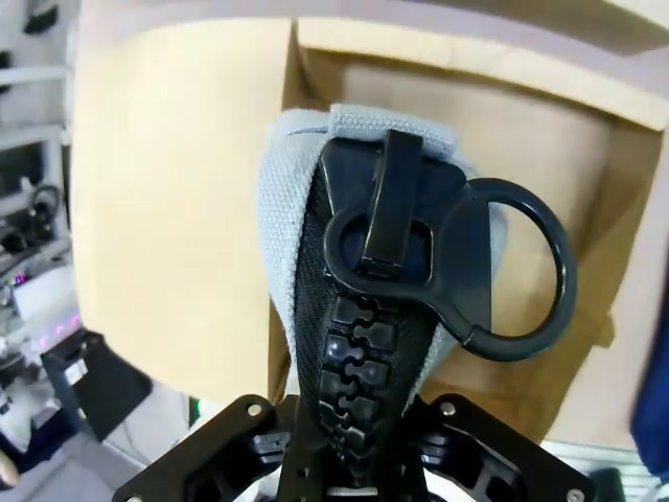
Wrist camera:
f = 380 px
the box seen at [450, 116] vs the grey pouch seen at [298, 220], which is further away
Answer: The farther one is the box.
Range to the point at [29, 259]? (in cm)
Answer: Estimated at 148.0 cm.
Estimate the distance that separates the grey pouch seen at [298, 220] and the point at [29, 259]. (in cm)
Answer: 206.4 cm
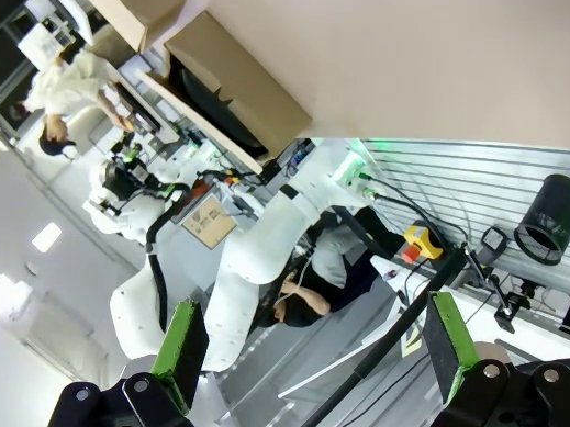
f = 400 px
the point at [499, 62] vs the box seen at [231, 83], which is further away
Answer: The farther one is the box seen at [231, 83].
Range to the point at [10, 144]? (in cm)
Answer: Estimated at 546.4 cm.
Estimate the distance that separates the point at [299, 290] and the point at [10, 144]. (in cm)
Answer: 561.7 cm
